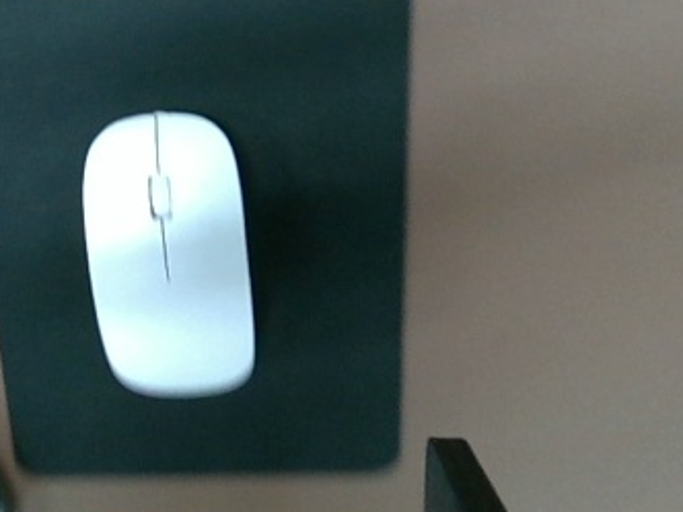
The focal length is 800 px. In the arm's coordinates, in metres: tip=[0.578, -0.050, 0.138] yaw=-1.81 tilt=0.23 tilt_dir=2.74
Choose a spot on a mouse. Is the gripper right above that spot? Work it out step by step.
Mouse: pixel (169, 253)
Spot straight below the gripper: (226, 215)
Offset right in the picture ≈ -0.021 m
Offset up in the picture ≈ -0.013 m
Picture right, in the arm's axes = (cos(yaw), sin(yaw)) = (cos(-1.81), sin(-1.81)) = (-0.237, -0.972)
Picture up, in the arm's axes = (-sin(yaw), cos(yaw)) = (0.972, -0.237)
Move = offset right × picture right + offset up × picture up = -0.021 × (-0.237, -0.972) + (-0.013) × (0.972, -0.237) = (-0.008, 0.023) m
New position = tip + move = (0.578, -0.050) + (-0.008, 0.023) = (0.570, -0.027) m
Length of the move = √((-0.008)² + 0.023²) = 0.024 m
Lined up (within 0.02 m)? 0.024 ≥ 0.02, so no
